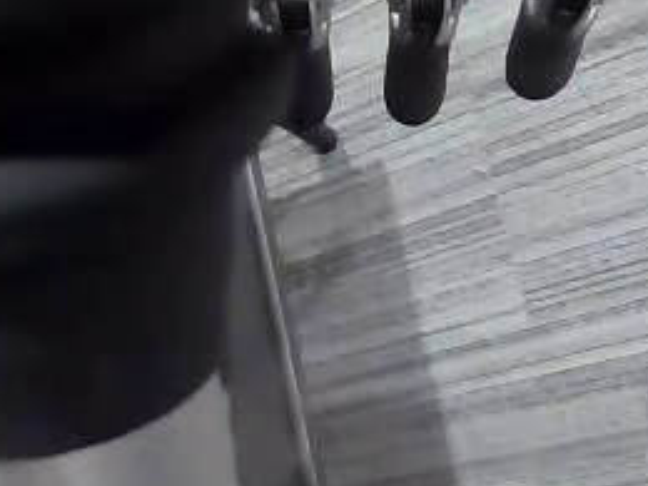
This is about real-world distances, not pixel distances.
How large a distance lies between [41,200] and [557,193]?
0.612m

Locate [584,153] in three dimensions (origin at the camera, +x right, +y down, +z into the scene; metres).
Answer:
(0.208, -0.071, 0.617)

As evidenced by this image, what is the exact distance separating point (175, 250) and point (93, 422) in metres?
0.014

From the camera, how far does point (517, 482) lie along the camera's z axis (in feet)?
1.936

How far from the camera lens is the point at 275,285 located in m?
0.558

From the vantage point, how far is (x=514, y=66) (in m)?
0.179

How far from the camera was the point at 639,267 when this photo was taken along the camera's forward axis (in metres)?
0.583

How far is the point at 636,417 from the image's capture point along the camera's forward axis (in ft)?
1.851

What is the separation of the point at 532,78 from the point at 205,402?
141 mm

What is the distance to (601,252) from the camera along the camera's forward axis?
0.596 m

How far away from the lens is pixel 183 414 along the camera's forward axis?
5.8cm

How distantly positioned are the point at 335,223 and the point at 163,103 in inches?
25.69

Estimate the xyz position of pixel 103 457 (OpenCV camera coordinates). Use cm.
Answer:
(-1.6, 1.6, 5.4)

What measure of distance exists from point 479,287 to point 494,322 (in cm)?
3.2

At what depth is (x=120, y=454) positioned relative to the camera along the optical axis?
0.178 feet

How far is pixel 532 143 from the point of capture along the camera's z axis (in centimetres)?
63.7

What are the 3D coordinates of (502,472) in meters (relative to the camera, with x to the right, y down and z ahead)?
(0.143, 0.185, 0.596)
